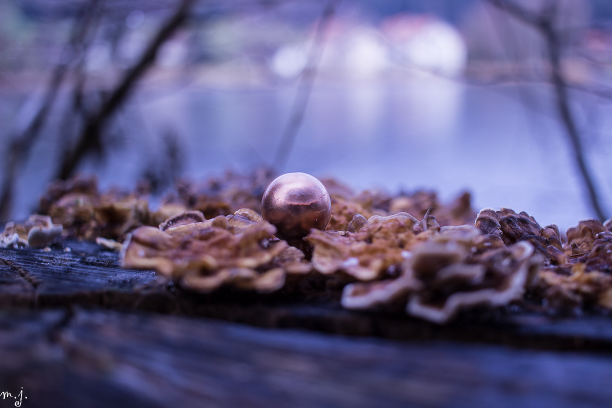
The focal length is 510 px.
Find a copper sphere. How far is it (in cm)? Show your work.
Pixel: (296, 205)
Edge pixels: (261, 205), (331, 205)
Apparent size = 331 - 261 = 70 px
Physical size ≈ 2.2 cm
Distance = focal length × physical size / apparent size = 510 × 2.2 / 70 = 16.0 cm
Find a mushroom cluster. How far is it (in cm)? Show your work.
Pixel: (447, 273)
Edge pixels: (344, 288), (539, 259)
Apparent size = √((539 - 344)² + (288 - 259)²) = 197 px
Physical size ≈ 4.5 cm
Distance = focal length × physical size / apparent size = 510 × 4.5 / 197 = 11.6 cm
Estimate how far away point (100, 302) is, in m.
0.138
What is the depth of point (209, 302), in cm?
13.3
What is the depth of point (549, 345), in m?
0.119
